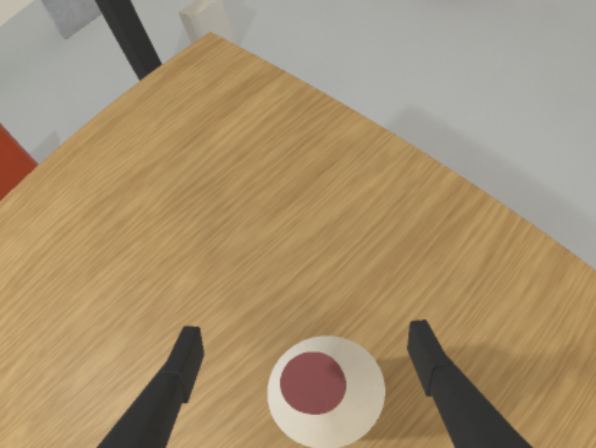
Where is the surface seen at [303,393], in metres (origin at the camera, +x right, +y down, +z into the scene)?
(0.002, 0.078, 0.174)

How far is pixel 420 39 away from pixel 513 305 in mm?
1579

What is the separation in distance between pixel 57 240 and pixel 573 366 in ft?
2.006

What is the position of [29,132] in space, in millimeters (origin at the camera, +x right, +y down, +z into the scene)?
(-1474, -466, 1815)

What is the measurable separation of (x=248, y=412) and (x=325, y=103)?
0.375m

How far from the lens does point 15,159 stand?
127.9 cm

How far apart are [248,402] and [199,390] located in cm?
5.0

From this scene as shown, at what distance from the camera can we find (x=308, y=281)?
39.0 centimetres

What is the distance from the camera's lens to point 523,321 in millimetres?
328

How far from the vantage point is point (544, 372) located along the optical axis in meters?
0.301

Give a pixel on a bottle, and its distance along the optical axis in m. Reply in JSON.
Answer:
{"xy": [323, 390], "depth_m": 0.173}

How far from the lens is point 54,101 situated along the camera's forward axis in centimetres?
190.2

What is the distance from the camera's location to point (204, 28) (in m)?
1.568

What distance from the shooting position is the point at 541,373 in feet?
0.986

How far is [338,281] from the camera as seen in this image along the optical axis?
38.4 cm
